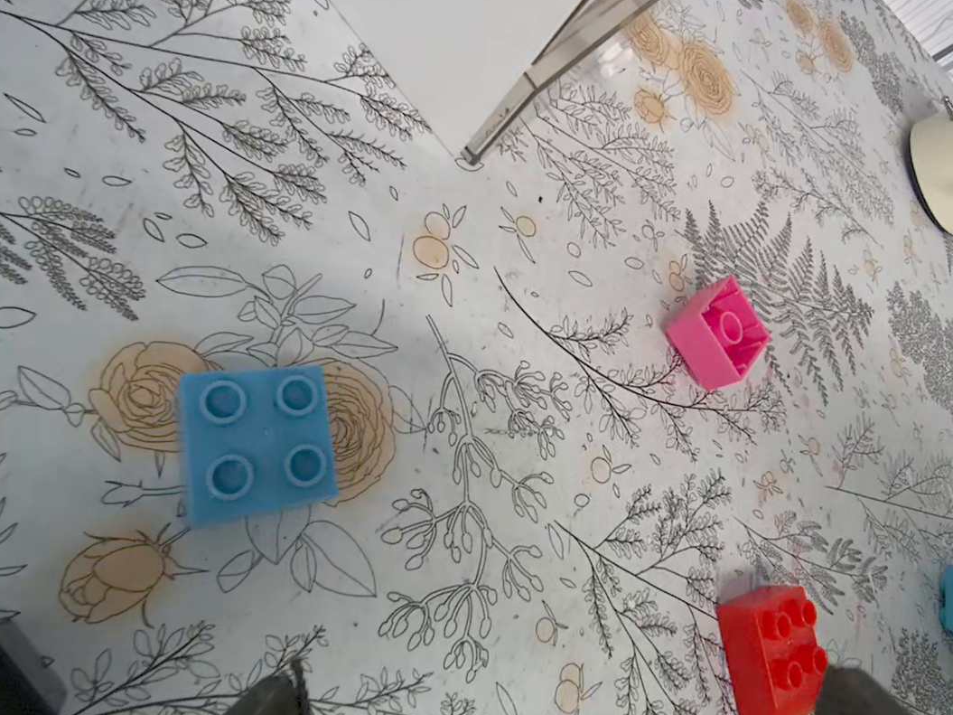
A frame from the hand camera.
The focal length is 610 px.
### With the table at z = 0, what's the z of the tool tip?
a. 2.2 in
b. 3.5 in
b. 3.5 in

